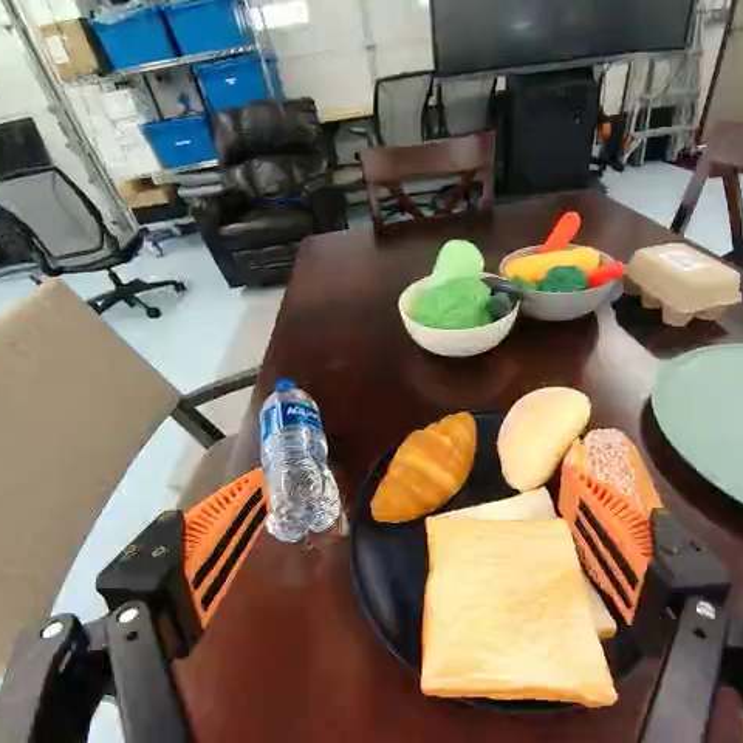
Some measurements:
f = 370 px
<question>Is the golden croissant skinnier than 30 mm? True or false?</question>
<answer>false</answer>
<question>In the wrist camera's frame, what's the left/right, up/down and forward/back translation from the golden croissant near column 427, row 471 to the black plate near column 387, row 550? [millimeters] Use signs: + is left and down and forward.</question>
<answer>35, 63, -16</answer>
